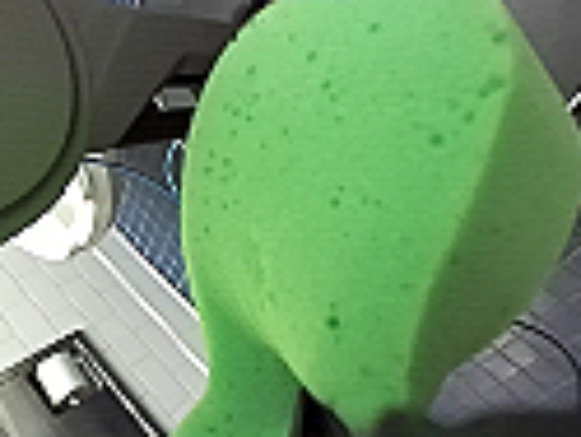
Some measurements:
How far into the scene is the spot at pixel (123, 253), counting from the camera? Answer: 130 centimetres
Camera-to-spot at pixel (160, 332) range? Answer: 115 centimetres
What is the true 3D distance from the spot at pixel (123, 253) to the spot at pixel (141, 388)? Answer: 46 centimetres
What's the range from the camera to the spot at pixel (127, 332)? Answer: 112 centimetres
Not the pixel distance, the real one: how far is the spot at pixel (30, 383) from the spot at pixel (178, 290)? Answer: 45 centimetres
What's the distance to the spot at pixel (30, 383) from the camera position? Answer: 94 centimetres
